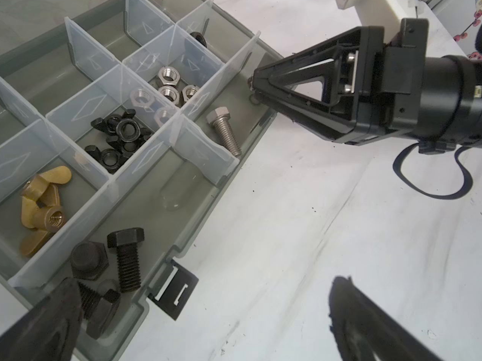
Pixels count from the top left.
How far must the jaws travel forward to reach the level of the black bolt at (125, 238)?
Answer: about 7.7 cm
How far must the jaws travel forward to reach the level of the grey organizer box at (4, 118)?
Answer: about 14.9 cm
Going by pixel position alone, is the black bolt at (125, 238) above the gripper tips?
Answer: yes
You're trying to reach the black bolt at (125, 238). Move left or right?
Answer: left
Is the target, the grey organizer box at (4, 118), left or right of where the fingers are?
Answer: left
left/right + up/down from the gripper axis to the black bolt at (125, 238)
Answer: left 5.7 cm, down 5.1 cm
